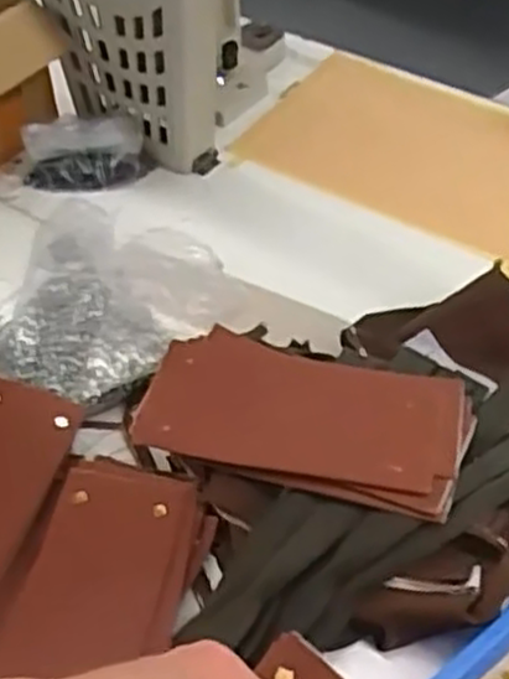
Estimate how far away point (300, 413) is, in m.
0.778
